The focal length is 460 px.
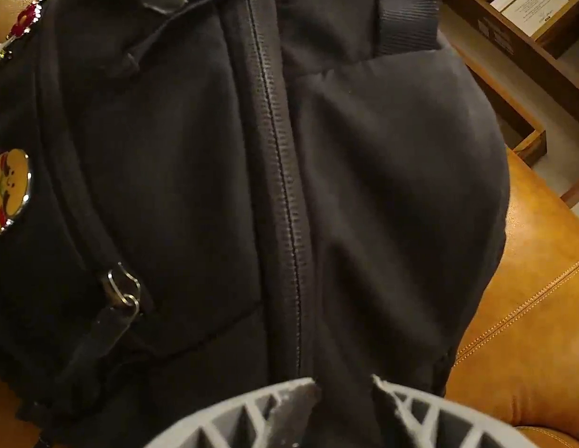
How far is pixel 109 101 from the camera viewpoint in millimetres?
155

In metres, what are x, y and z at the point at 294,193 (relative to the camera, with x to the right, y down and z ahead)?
(0.001, -0.010, 0.139)

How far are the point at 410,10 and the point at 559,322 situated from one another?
678 millimetres

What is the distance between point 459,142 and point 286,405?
9.7cm

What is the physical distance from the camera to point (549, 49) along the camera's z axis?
5.284 feet

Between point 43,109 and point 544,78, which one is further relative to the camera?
point 544,78

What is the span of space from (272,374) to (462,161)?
93mm

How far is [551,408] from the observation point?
2.115 ft

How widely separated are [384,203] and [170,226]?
0.068 meters

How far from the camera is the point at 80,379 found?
0.153m

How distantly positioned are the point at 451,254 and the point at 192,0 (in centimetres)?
12.0

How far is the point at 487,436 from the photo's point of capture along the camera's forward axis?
3.10 inches

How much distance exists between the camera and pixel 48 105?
6.31 inches

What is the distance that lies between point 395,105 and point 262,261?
6.4 centimetres

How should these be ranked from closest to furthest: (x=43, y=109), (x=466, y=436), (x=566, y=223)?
(x=466, y=436)
(x=43, y=109)
(x=566, y=223)

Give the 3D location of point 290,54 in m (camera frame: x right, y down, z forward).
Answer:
(0.000, -0.055, 0.150)

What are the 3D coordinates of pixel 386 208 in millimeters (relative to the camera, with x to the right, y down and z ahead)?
(31, -6, 148)

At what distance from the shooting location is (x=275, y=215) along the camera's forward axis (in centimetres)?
13.8

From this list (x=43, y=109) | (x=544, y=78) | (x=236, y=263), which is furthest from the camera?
(x=544, y=78)

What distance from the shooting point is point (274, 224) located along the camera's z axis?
0.138 meters

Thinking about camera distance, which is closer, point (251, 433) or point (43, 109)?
point (251, 433)

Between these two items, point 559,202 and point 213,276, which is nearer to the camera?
point 213,276

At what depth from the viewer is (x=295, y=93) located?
0.145 metres
